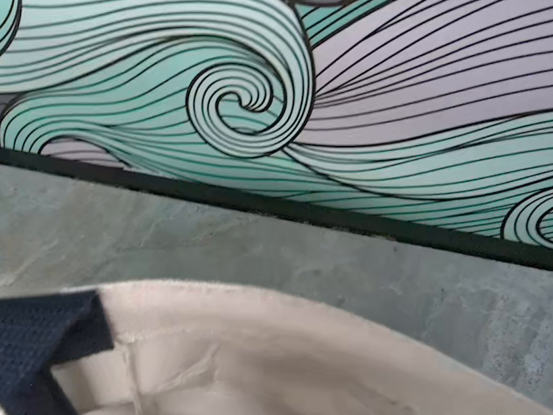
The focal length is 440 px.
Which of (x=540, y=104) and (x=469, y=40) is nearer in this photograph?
(x=469, y=40)

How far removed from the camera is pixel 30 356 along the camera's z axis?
111 mm

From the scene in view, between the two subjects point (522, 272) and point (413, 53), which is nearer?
point (413, 53)

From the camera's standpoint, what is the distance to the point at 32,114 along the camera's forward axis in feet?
1.47

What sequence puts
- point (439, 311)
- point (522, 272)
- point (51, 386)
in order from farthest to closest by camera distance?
point (522, 272), point (439, 311), point (51, 386)

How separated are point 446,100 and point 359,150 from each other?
78 millimetres

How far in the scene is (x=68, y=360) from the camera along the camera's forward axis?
0.13 metres

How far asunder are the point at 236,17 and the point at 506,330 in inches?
13.80

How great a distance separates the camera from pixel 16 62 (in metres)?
0.41

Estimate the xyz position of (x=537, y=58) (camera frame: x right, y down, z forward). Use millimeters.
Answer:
(181, -98, 395)

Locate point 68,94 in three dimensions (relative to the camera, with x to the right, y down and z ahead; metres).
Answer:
(-0.212, -0.108, 0.430)

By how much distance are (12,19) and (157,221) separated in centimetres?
21.9

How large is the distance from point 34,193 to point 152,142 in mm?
135

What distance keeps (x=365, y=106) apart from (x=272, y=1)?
11.9cm

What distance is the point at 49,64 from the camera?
0.41 meters

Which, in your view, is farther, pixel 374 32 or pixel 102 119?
pixel 102 119

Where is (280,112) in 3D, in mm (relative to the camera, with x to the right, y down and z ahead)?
(-2, -81, 438)

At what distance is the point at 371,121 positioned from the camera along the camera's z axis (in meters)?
0.44

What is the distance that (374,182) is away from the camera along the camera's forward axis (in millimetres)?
487

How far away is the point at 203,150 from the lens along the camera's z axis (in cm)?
47.1

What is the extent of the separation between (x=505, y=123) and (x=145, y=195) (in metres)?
0.32

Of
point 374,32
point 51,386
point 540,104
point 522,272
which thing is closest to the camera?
point 51,386

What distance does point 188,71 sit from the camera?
41.2cm
